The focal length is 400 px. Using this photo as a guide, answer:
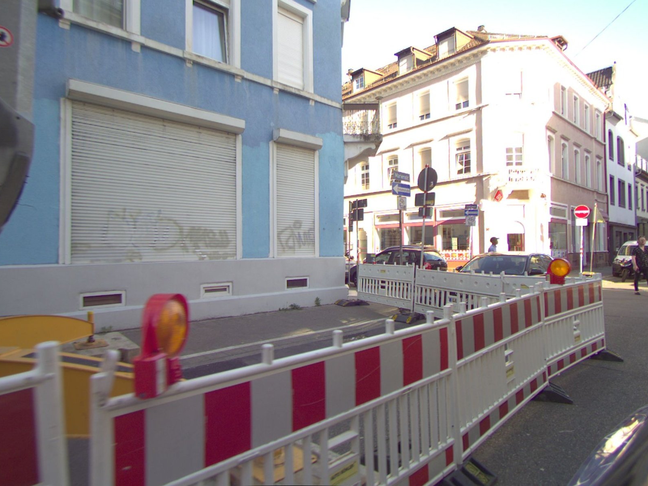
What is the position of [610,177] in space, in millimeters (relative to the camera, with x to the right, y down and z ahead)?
(20617, -4548, 30669)

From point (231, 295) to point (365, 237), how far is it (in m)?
20.1

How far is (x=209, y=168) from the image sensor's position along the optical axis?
26.4ft

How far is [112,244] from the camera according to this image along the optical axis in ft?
22.1

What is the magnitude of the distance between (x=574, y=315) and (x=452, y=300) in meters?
3.21

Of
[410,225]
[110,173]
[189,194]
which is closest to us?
[110,173]

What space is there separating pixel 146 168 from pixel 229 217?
192 centimetres

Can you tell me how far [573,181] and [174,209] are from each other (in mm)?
24817

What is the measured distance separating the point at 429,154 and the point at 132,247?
20.5 m

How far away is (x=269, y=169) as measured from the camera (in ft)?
30.1

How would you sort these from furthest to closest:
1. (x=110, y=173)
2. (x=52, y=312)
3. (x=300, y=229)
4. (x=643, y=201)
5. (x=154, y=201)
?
(x=643, y=201), (x=300, y=229), (x=154, y=201), (x=110, y=173), (x=52, y=312)

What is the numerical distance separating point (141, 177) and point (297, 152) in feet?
12.6

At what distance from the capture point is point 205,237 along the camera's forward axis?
26.2 feet

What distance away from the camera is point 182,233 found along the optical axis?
7608mm

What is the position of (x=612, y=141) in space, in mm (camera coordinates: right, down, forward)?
(21570, -7315, 31811)

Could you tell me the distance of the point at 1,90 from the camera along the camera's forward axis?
8.86 feet

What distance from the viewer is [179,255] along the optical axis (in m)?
7.56

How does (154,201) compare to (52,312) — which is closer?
(52,312)

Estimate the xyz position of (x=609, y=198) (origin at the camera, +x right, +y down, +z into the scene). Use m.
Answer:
(20.50, -3.09, 30.59)

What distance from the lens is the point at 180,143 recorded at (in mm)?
7595

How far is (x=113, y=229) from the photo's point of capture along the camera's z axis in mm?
6740

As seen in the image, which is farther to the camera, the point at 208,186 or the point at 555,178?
the point at 555,178

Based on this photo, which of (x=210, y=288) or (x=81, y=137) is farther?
(x=210, y=288)
